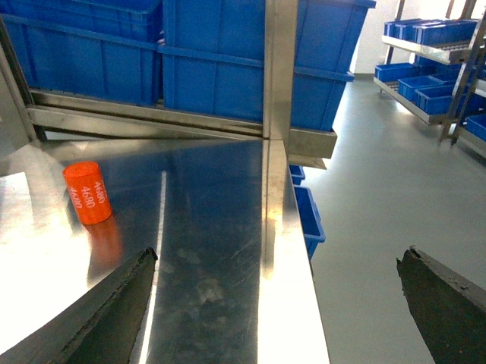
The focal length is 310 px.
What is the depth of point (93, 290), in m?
0.080
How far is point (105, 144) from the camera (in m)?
0.720
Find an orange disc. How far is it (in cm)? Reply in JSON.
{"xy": [83, 178], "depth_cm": 41.3}
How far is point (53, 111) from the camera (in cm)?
73.0
